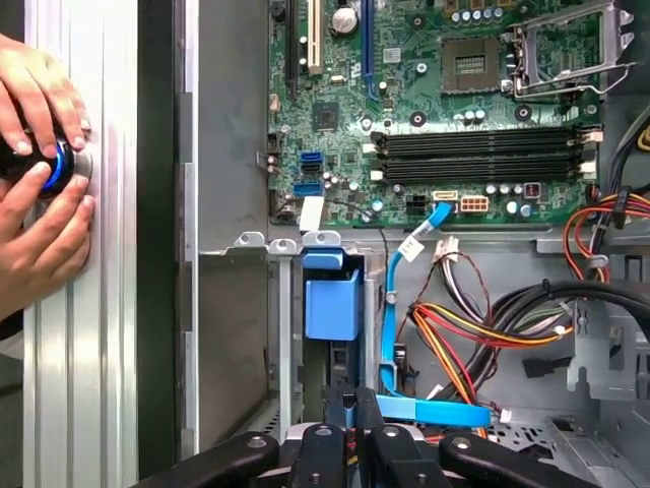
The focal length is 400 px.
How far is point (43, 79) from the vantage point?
35.3cm

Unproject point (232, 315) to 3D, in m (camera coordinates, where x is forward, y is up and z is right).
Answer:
(0.273, -0.045, -0.063)

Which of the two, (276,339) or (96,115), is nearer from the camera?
(276,339)

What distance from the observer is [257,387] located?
0.308m

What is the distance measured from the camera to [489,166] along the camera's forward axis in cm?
29.0

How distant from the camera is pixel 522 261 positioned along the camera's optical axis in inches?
11.84

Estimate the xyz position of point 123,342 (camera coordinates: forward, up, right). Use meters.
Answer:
(0.388, -0.090, -0.196)

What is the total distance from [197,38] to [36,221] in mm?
295

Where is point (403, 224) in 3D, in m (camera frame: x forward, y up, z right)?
(0.313, 0.020, 0.061)

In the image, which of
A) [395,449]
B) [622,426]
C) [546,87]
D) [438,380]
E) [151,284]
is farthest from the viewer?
[438,380]

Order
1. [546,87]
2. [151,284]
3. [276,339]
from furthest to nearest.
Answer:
[276,339]
[546,87]
[151,284]

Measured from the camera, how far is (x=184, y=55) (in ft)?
0.597

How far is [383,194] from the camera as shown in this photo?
312mm

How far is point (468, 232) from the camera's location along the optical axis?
30.8cm

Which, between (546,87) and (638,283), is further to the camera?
(546,87)

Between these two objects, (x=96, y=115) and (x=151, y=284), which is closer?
(x=151, y=284)

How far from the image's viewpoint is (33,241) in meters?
0.355

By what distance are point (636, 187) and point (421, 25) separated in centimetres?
19.6

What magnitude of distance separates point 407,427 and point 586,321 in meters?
0.185

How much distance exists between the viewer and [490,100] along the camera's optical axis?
29.5 centimetres

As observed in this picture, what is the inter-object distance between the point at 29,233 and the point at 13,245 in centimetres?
1.7

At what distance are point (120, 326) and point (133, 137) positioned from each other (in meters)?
0.183

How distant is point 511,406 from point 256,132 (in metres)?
0.290
